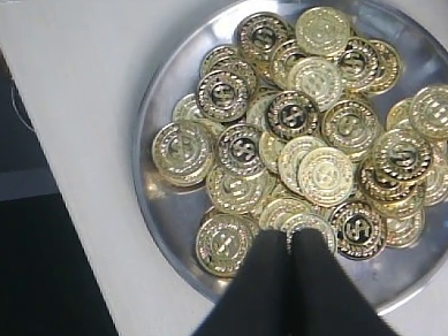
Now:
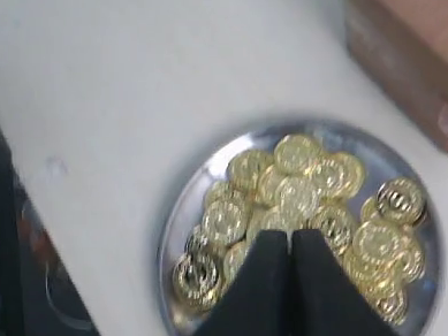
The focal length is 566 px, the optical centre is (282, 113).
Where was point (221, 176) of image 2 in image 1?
[227, 39]
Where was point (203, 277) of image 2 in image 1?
[189, 154]
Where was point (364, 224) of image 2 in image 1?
[391, 131]
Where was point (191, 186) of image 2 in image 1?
[188, 45]
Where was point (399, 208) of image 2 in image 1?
[437, 120]
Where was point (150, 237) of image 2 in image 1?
[130, 95]
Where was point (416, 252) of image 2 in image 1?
[446, 175]
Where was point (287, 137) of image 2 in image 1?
[316, 9]
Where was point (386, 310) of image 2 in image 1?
[397, 230]
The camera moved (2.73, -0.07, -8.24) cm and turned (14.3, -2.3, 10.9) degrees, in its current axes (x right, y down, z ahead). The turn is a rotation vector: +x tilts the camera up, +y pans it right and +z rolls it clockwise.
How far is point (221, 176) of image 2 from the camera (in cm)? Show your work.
In image 1: (227, 39)
Lens distortion: small
Corrected for the turn = (227, 39) rotated by (-14.3, 2.3, -10.9) degrees = (250, 190)
Disparity in x = 250 - 221 = 29 px
Pixels from centre = 250 - 282 = -32 px
Depth = (focal length × move right - pixels from centre × move ahead) / disparity = (566 × 2.73 - (-32) × (-8.24)) / 29 = (1545.18 - 263.68) / 29 = 1281.5 / 29 = 44.2 cm
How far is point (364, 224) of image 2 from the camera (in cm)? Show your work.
In image 1: (391, 131)
Lens distortion: small
Corrected for the turn = (391, 131) rotated by (-14.3, 2.3, -10.9) degrees = (434, 252)
Disparity in x = 434 - 364 = 70 px
Pixels from centre = 434 - 282 = 152 px
Depth = (focal length × move right - pixels from centre × move ahead) / disparity = (566 × 2.73 - 152 × (-8.24)) / 70 = (1545.18 - (-1252.48)) / 70 = 2797.66 / 70 = 40.0 cm
